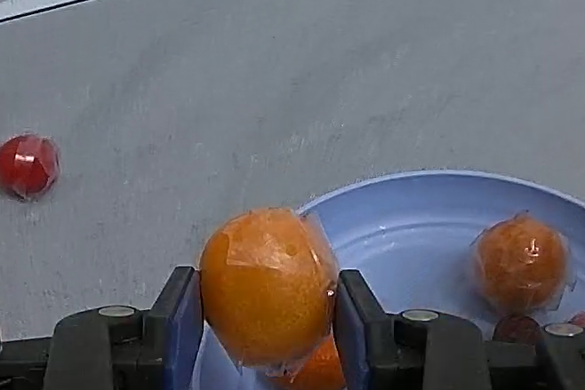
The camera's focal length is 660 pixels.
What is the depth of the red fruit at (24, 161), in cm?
33.0
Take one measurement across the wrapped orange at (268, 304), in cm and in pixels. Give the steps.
Real span ≈ 3.8 cm
Edge pixels: (268, 210), (268, 368)
Span in pixels = 368 - 210 = 158 px
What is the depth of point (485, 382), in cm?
8.1
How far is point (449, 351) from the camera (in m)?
0.092
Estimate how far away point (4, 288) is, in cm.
27.9
